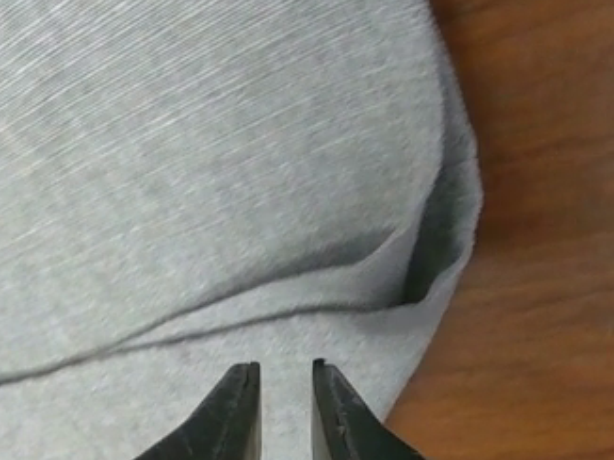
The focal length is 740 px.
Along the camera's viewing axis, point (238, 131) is 160 mm out.
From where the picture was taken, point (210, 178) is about 168 mm away.
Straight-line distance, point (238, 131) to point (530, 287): 72 mm.
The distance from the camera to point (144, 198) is 176 mm.
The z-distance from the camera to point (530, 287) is 163 mm.
